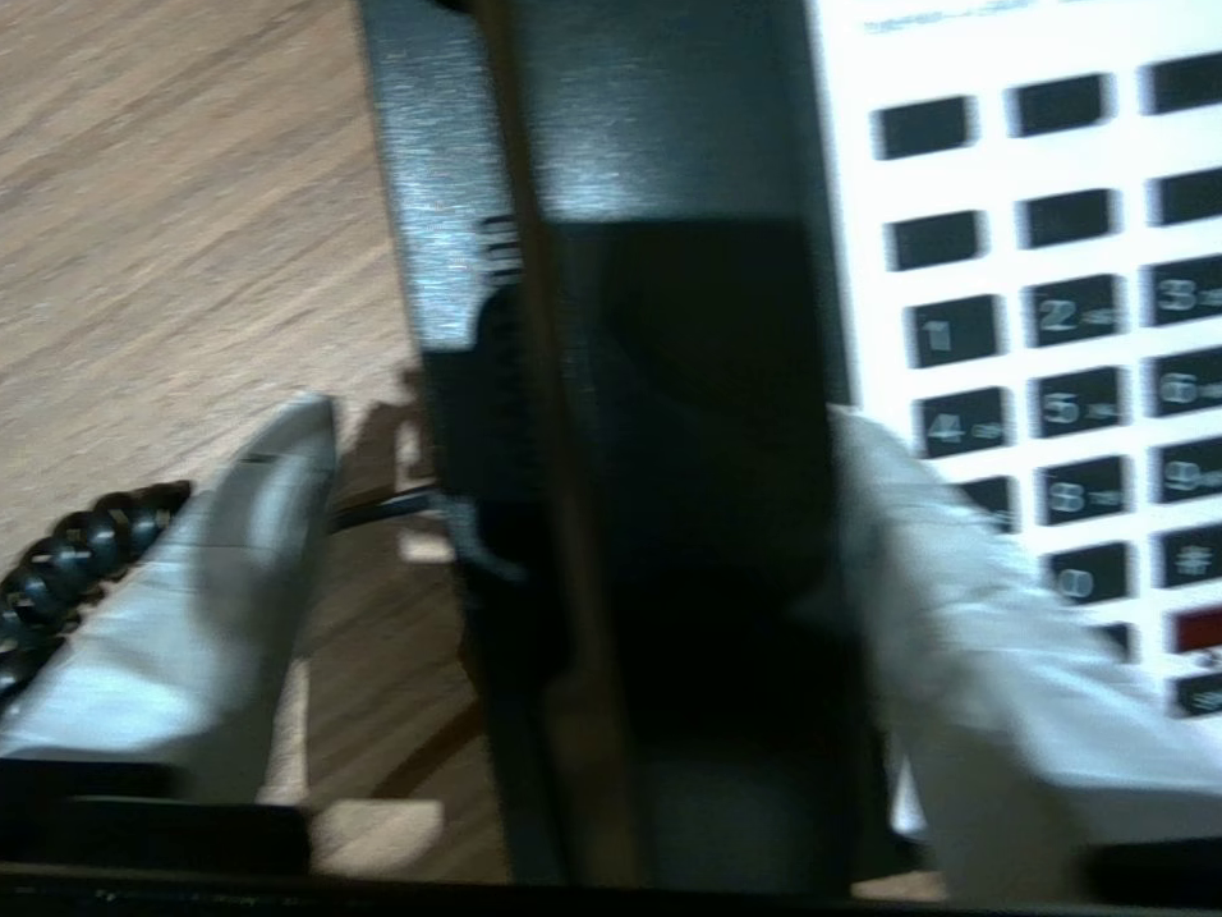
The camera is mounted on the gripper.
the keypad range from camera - 14.0 cm
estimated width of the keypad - 1.0 cm
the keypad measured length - 1.5 cm
